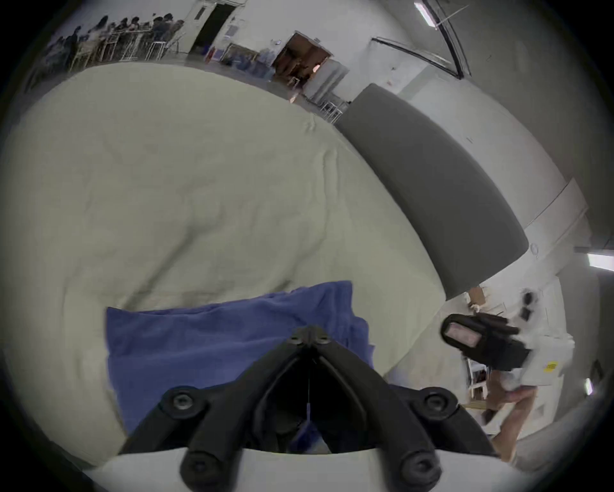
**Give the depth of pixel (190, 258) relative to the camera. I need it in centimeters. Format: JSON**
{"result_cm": 18.9}

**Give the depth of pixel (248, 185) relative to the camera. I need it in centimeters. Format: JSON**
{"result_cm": 31.6}

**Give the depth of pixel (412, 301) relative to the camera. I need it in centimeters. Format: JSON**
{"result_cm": 44.0}

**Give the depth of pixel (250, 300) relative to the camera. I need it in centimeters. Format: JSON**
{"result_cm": 20.4}

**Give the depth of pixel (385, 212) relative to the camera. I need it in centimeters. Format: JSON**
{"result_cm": 69.0}

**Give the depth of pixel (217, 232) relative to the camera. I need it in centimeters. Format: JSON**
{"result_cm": 23.1}

